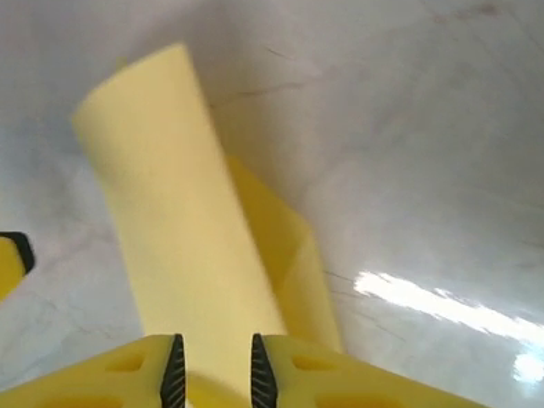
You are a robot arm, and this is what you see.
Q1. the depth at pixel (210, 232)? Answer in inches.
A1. 5.8 inches from the camera.

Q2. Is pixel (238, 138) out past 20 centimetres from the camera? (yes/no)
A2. no

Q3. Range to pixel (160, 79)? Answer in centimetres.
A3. Pixel (160, 79) sits about 13.8 centimetres away.

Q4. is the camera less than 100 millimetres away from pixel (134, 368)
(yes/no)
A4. yes

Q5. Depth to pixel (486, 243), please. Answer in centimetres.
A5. About 11.5 centimetres.

